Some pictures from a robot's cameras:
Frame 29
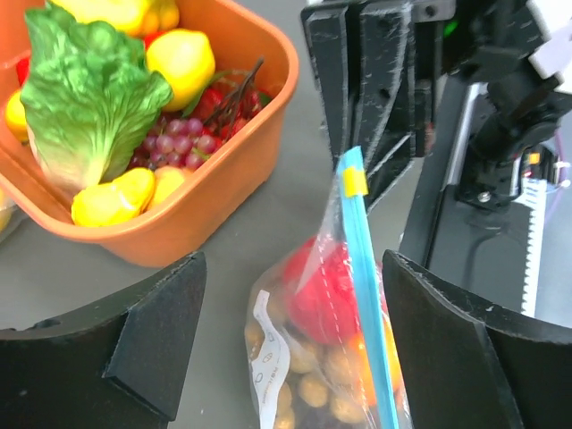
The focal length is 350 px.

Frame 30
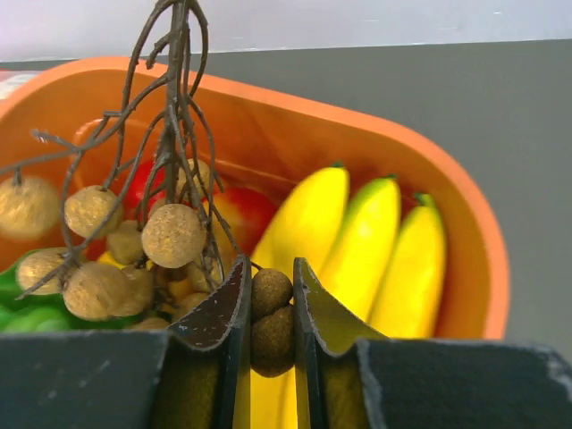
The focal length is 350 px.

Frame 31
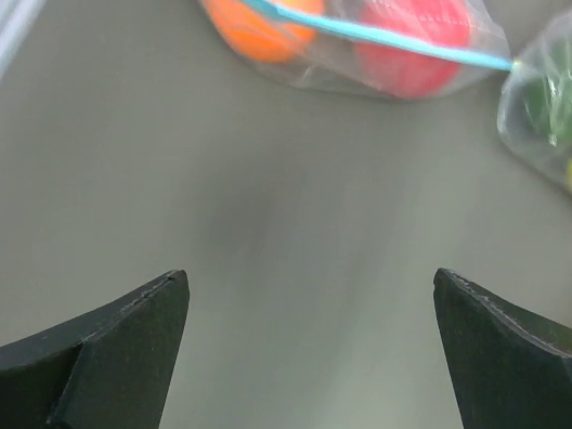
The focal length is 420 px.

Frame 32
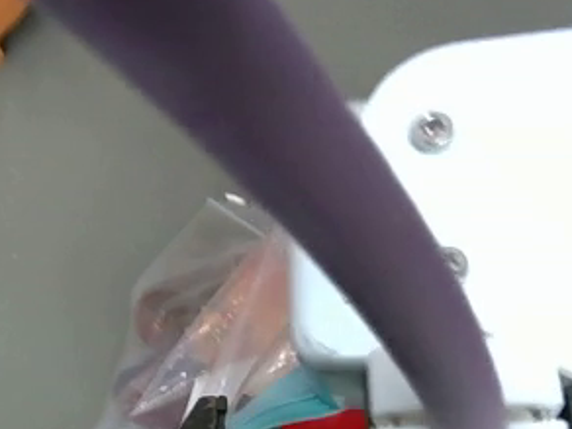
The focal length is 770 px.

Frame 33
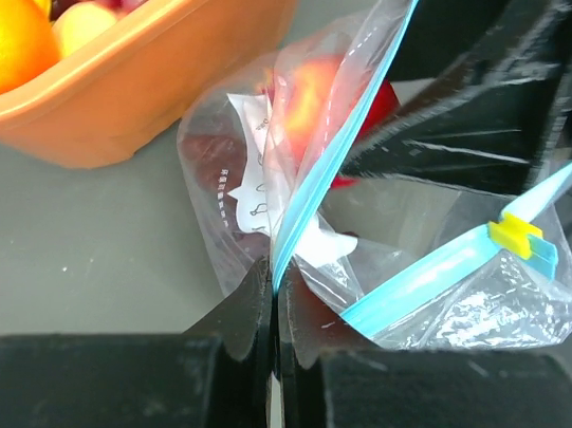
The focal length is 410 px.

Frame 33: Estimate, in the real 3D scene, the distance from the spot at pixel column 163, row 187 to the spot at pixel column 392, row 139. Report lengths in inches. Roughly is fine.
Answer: 8 in
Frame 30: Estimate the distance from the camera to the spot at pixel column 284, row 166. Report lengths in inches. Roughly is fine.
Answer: 10 in
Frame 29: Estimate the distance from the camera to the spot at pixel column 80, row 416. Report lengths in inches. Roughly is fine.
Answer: 3 in
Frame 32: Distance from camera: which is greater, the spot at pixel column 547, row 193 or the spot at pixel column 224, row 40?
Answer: the spot at pixel column 547, row 193
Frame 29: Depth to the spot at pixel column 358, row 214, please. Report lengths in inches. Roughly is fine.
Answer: 7 in
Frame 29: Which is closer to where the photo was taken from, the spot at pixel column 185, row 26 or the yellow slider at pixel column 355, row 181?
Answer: the yellow slider at pixel column 355, row 181
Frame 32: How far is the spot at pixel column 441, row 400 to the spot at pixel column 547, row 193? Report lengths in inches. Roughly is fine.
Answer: 1 in
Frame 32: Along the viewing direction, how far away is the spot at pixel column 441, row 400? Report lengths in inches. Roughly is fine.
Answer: 3 in
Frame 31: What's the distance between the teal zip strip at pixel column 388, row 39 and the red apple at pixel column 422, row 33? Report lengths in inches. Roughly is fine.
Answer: 1 in
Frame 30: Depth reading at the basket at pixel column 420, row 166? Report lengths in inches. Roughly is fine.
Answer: 7 in
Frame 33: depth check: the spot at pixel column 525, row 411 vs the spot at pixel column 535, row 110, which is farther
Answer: the spot at pixel column 535, row 110
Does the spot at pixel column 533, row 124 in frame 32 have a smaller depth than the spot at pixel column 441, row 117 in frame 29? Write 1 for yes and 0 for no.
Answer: 1
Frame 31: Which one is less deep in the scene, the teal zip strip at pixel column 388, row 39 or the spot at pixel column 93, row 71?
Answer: the teal zip strip at pixel column 388, row 39
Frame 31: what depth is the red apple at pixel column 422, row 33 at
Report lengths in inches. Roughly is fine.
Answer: 10 in
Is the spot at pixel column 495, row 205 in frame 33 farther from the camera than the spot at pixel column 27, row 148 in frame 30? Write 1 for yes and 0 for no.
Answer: 1
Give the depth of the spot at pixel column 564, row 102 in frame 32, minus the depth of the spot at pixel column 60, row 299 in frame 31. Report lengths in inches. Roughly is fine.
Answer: -7 in
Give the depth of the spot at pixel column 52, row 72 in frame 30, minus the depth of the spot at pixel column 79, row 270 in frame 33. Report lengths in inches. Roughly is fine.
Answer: -5 in
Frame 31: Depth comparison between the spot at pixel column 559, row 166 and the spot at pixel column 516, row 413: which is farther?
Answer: the spot at pixel column 559, row 166
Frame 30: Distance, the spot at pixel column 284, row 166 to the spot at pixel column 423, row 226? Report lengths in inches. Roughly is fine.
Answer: 4 in
